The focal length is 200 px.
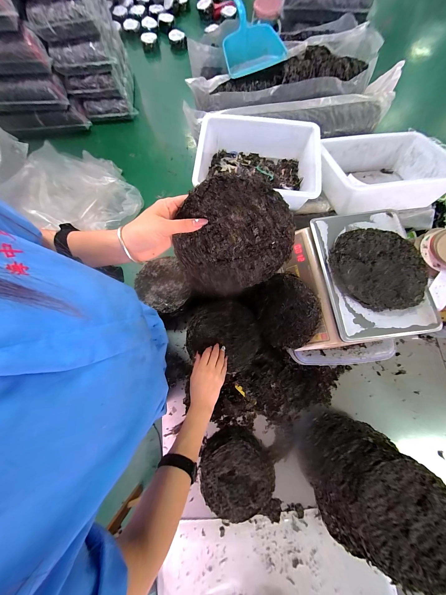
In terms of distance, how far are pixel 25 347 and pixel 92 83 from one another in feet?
7.299

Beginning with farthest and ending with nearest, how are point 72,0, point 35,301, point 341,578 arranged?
point 72,0, point 341,578, point 35,301

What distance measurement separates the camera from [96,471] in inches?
8.13

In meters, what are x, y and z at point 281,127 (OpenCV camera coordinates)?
(0.175, -0.509, 0.607)

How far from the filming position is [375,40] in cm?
77.8

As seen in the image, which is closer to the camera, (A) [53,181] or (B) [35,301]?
(B) [35,301]

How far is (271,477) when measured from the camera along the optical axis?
0.596m

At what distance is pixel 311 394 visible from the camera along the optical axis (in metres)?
0.676

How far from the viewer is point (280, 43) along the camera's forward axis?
31.04 inches

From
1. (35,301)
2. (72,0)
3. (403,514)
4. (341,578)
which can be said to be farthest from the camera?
(72,0)

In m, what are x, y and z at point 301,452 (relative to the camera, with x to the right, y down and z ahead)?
(0.252, 0.496, 0.647)

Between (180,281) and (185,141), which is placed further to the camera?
(185,141)

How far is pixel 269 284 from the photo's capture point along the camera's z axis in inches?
22.72

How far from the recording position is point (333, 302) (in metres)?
0.476

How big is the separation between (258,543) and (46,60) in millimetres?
2650

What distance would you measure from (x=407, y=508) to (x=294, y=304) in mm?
445

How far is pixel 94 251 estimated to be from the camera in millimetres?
290

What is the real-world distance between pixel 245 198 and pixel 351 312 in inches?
14.29

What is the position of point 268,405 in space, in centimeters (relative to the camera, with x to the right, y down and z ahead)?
(15.3, 36.3, 67.8)

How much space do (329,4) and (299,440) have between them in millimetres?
3026

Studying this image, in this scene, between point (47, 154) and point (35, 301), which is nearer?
point (35, 301)

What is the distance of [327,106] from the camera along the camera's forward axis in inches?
29.49

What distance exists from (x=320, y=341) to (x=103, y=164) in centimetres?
188.2
